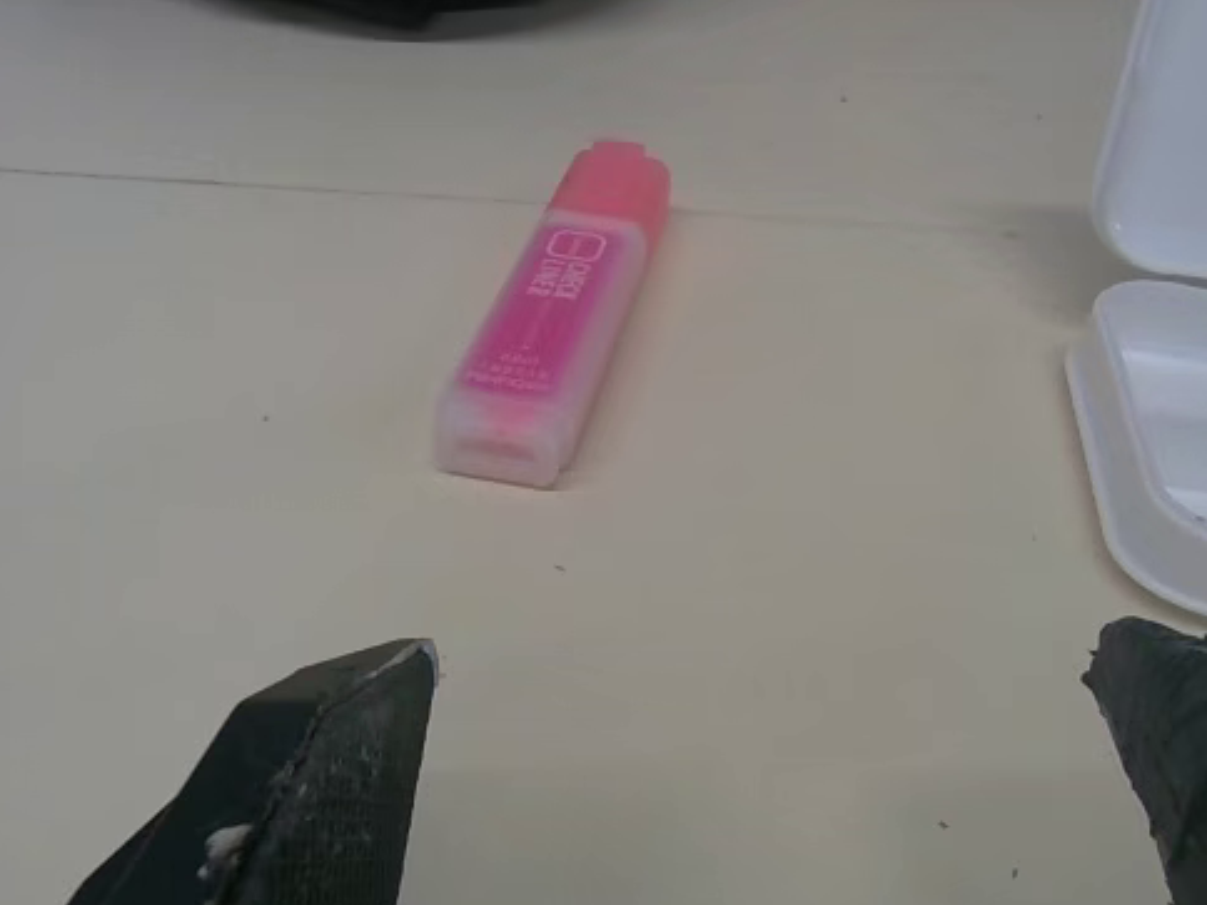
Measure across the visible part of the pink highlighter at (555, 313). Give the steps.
True size ≈ 2.4 cm
Opposite edges: (502, 292), (613, 336)
Size in pixels = √((613 − 502)² + (336 − 292)²) = 119 px
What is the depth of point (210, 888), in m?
0.060
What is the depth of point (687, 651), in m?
0.156
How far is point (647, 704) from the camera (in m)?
0.147
